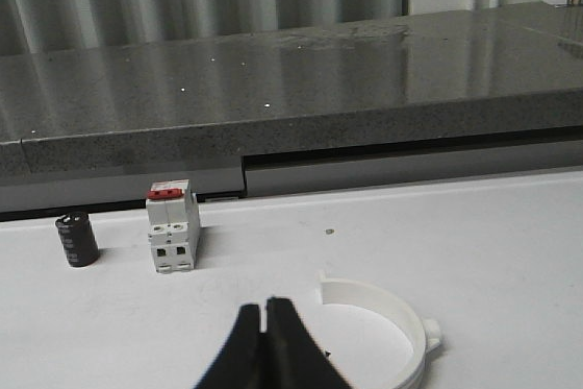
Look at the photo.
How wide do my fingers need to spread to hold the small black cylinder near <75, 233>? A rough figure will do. Approximately 3 centimeters
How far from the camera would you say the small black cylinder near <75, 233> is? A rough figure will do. Approximately 48 centimeters
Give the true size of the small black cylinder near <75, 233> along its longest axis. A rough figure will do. Approximately 5 centimeters
